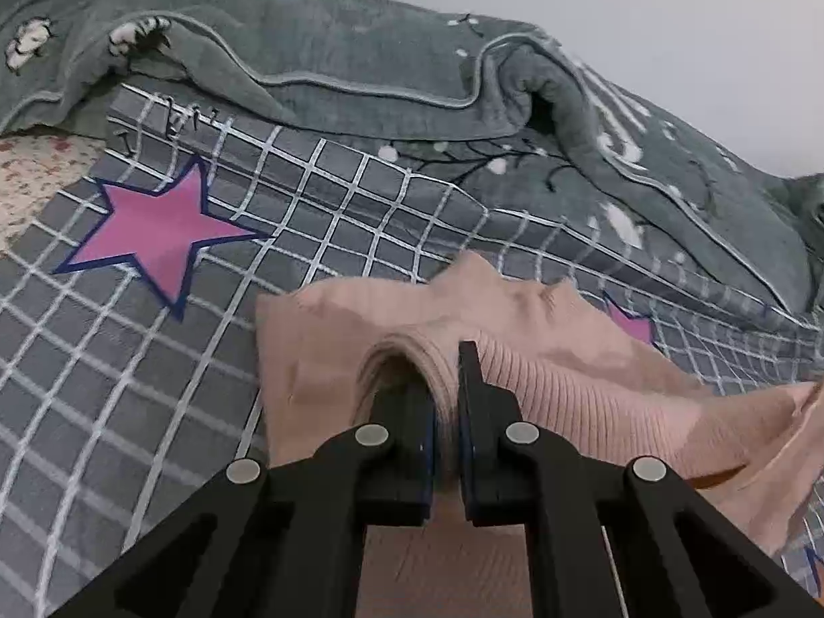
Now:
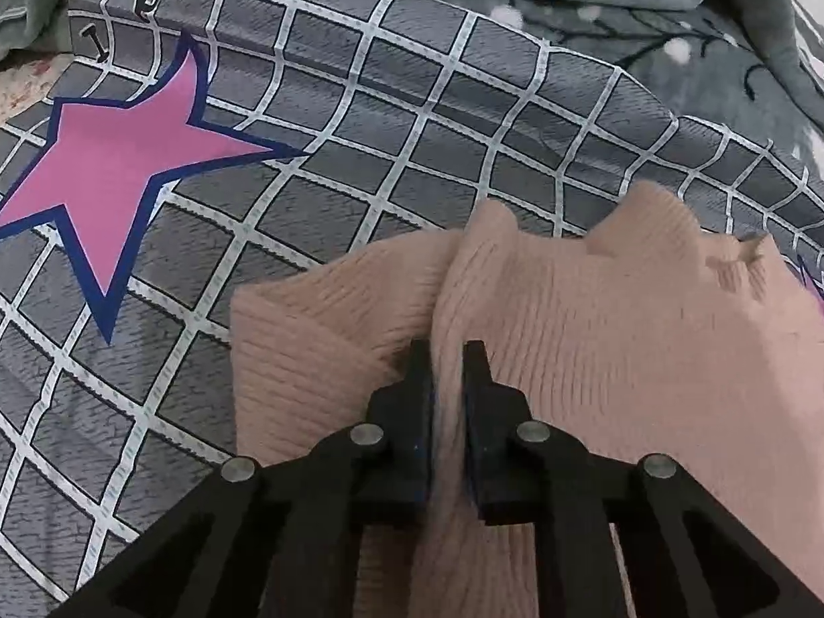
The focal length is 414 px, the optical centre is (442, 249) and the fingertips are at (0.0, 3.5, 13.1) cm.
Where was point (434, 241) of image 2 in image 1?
[344, 283]
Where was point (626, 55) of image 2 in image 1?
[462, 172]
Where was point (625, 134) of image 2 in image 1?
[455, 223]
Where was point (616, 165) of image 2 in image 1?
[453, 242]
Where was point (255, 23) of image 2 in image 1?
[243, 156]
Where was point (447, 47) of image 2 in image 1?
[351, 178]
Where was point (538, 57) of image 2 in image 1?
[402, 181]
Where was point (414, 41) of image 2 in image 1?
[333, 175]
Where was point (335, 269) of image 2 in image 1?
[296, 295]
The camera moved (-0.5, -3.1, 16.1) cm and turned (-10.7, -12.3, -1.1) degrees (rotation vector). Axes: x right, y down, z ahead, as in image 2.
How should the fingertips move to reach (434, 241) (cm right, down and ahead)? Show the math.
In image 1: (344, 283)
Lens distortion: small
Corrected for the turn = (344, 283) rotated by (10.7, 12.3, 1.1) degrees = (435, 204)
Shift in y = 204 - 241 = -37 px
Pixels from centre = 204 - 249 = -45 px
Depth = (focal length * move down - pixels from centre * move ahead) / shift = (414 * (-3.1) - (-45) * 16.1) / (-37) = (-1283.4 - (-724.5)) / (-37) = -558.9 / (-37) = 15.1 cm
Right of the camera = (x - centre x) * depth / focal length = (434 - 442) * 15.1 / 414 = -0.3 cm
Down from the camera = (y - centre y) * depth / focal length = (241 - 249) * 15.1 / 414 = -0.3 cm
Offset = (right, down, depth) - fingertips = (-0.3, -0.3, 15.1) - (0.0, 3.5, 13.1) = (-0.3, -3.8, 2.0) cm
Between the fingers? no
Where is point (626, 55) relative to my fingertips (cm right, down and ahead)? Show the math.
In image 1: (462, 172)
Lens distortion: too large to triangulate
Depth ≈ 20.8 cm
Right of the camera ≈ 10.9 cm
Down from the camera ≈ -11.5 cm
Offset = (right, down, depth) - fingertips = (10.9, -11.5, 20.8) - (0.0, 3.5, 13.1) = (10.9, -15.0, 7.7) cm
Between the fingers? no
